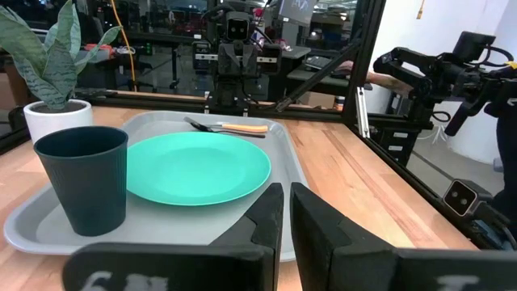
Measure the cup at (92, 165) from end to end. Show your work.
True size: about 12.2 cm
Edges: (74, 128), (120, 224)
Size in the image = sqrt((120 - 74)^2 + (224 - 128)^2) = 106 px
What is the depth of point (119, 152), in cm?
27.2
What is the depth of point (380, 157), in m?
0.615
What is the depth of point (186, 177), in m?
0.425
